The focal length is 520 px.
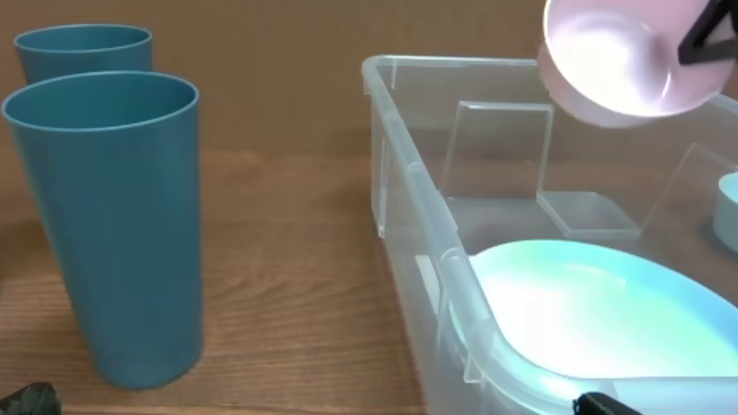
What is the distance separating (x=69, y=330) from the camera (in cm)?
32.6

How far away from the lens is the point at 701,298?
350mm

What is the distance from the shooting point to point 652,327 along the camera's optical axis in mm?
340

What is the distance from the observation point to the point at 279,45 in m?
0.550

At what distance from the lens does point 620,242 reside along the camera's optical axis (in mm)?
471

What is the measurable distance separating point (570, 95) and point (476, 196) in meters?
0.188

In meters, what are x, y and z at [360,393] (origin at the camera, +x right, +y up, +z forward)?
(-0.005, -0.110, 0.304)

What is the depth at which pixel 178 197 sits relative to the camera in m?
0.245

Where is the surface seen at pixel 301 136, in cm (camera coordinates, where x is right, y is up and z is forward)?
(-8.0, 8.1, 60.4)

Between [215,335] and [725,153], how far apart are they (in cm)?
36.9

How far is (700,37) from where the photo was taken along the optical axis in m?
0.358

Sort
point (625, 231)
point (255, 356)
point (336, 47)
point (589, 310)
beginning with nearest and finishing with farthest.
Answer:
point (255, 356) → point (589, 310) → point (625, 231) → point (336, 47)

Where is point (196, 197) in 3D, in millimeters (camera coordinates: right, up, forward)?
(-90, 5, 263)

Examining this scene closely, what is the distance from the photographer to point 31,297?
0.351 m

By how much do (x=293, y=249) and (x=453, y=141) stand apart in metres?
0.175

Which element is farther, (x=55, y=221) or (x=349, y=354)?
(x=349, y=354)

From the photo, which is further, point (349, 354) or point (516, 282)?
point (516, 282)

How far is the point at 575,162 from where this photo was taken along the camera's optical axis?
51.2 cm

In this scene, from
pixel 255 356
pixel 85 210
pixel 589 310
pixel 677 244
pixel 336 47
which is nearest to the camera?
pixel 85 210

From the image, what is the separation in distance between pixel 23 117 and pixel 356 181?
13.84 inches

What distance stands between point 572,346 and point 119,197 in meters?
0.273

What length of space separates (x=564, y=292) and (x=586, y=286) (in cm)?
2.0

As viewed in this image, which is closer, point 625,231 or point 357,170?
point 625,231
